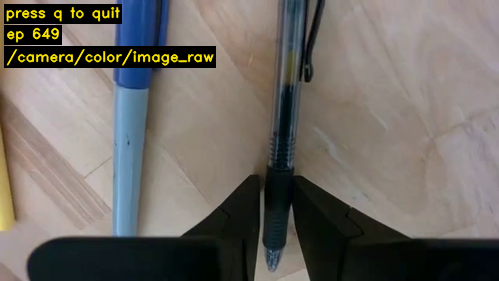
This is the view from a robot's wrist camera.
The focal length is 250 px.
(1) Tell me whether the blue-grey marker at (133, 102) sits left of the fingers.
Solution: yes
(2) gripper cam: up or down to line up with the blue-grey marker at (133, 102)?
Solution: up
